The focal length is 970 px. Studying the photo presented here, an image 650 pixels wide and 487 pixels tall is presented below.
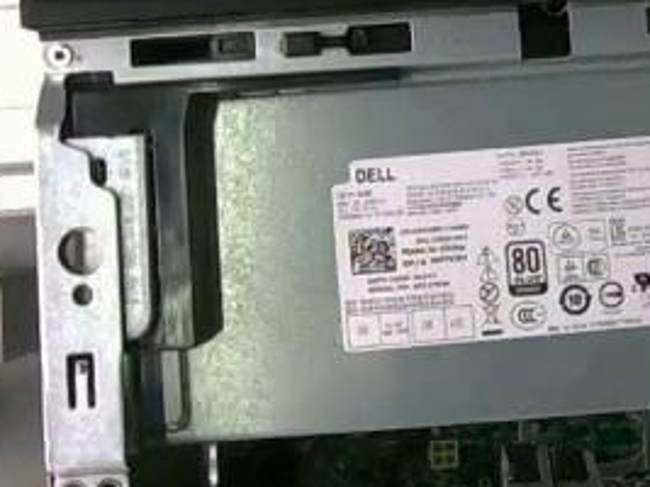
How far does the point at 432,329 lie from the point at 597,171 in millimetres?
51

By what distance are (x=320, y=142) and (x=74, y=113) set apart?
5.2 centimetres

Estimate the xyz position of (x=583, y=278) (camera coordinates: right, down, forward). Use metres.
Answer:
(0.057, 0.008, 0.212)

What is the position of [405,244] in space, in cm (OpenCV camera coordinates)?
(1.8, 0.0, 21.7)

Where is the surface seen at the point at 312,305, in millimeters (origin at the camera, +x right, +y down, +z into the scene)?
(-2, 13, 220)

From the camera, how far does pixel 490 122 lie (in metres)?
0.211

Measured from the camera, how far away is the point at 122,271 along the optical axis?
0.212 metres

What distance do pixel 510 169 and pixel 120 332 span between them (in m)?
0.089

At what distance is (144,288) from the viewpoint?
0.212 meters

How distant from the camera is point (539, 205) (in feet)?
0.694

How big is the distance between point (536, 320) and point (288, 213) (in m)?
0.060

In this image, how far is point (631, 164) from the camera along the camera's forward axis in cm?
20.8

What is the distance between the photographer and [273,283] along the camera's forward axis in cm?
22.1

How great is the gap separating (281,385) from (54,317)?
50 mm

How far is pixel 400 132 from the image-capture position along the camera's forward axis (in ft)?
0.703

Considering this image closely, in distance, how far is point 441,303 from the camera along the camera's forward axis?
0.710 ft

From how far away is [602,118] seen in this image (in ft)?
0.682

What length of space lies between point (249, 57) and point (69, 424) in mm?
84
